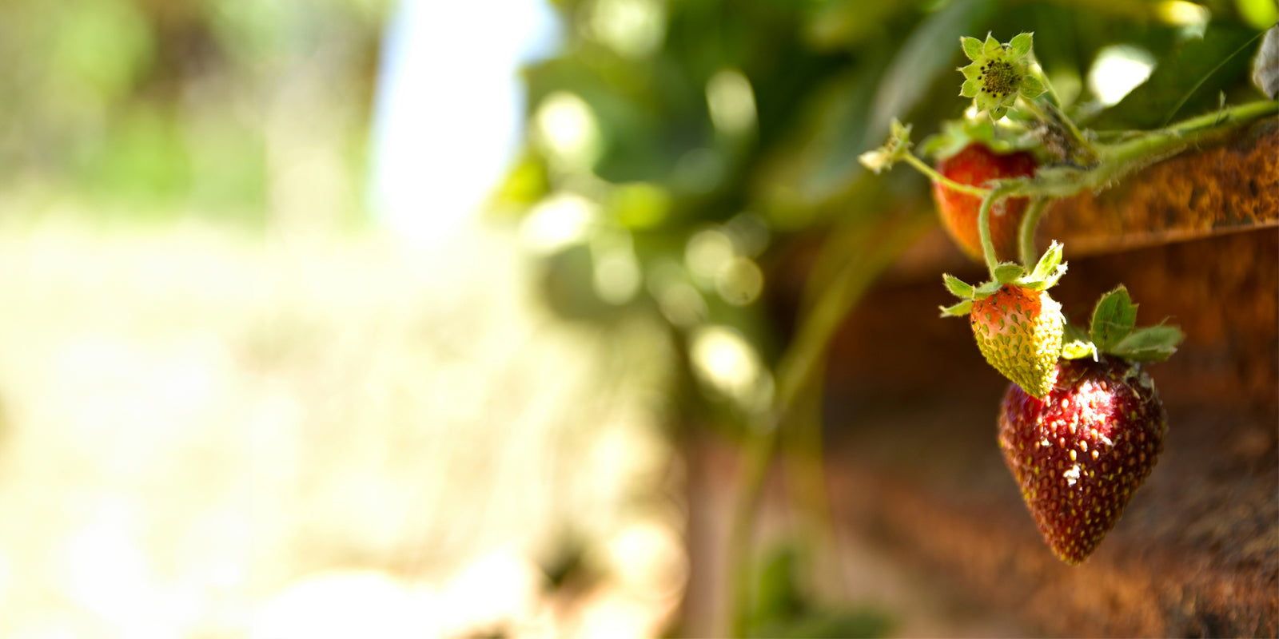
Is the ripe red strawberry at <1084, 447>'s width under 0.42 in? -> no
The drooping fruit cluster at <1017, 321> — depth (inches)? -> about 6.0 in
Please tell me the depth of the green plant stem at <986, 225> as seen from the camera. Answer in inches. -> about 6.2 in
